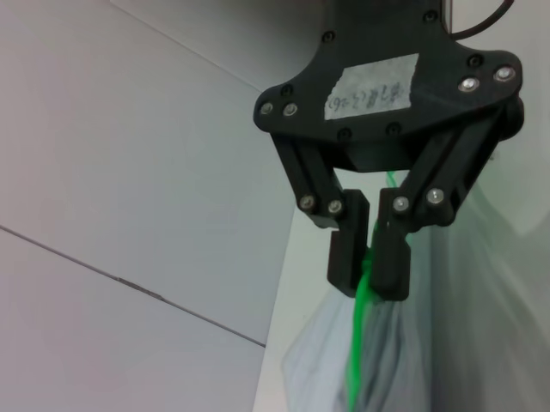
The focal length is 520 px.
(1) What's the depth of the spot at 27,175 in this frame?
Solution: ~52.4 cm
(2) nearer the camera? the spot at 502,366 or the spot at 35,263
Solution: The spot at 502,366
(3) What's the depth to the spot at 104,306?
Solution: ~49.7 cm
